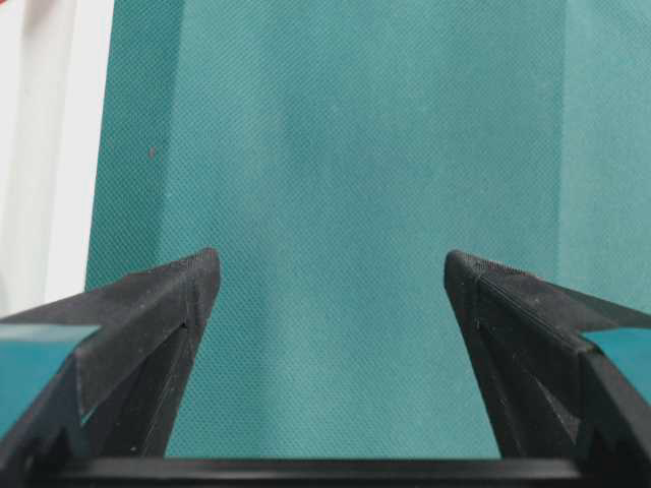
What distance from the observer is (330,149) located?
22.8 cm

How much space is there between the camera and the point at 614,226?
9.07 inches

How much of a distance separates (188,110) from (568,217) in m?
0.139

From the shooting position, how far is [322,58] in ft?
0.760

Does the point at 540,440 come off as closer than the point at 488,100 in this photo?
Yes

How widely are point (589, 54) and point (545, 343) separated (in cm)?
17.1

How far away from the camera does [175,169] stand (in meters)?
0.224

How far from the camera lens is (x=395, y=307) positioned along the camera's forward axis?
0.730ft

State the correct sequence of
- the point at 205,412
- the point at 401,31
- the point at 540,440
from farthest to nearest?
the point at 401,31, the point at 205,412, the point at 540,440

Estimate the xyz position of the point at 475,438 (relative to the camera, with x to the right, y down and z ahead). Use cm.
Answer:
(5.4, 6.7, 21.9)

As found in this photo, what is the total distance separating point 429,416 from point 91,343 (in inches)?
5.78

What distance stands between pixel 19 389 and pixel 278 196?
0.142 metres

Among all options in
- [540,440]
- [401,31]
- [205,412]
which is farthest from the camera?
[401,31]

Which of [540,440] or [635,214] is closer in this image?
[540,440]

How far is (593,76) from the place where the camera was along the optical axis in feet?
0.776

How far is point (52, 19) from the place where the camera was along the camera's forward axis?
225 mm

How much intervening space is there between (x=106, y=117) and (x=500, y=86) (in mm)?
141

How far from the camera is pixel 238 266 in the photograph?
0.724ft

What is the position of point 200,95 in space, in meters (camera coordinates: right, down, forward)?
(-0.040, -0.051, 0.227)

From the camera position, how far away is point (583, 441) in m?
0.092

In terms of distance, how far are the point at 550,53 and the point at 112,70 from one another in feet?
0.519

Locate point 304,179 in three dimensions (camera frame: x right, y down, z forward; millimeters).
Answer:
(-4, -21, 226)

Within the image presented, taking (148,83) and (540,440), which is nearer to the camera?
(540,440)
